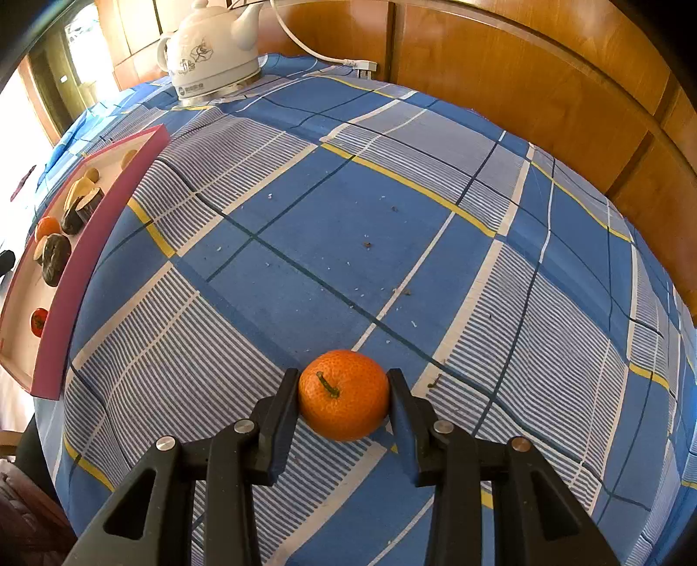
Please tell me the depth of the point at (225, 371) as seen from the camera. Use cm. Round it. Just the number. 13
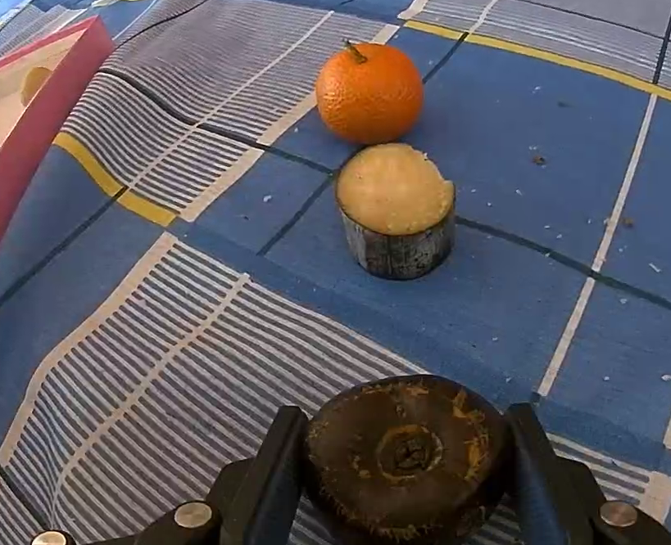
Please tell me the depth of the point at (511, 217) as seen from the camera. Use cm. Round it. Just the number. 15
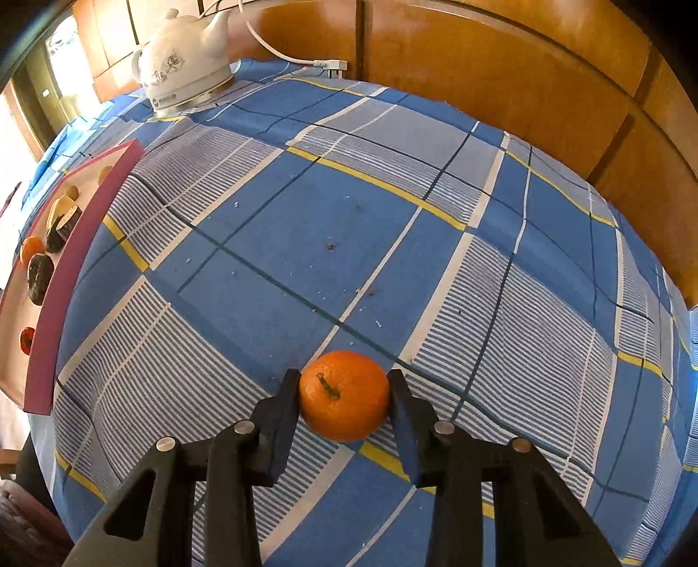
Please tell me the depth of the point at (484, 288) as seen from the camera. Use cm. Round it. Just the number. 15
